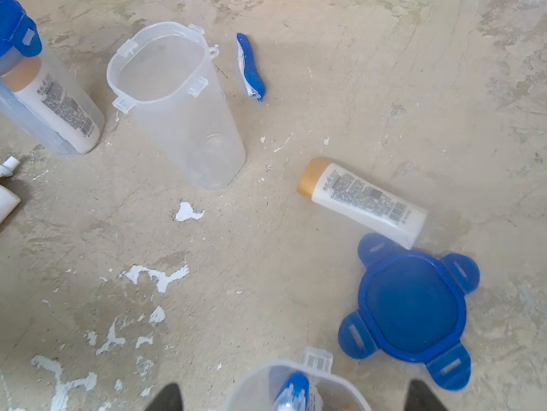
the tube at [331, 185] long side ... 12 cm
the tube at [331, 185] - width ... 3 cm
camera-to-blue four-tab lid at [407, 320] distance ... 30 cm
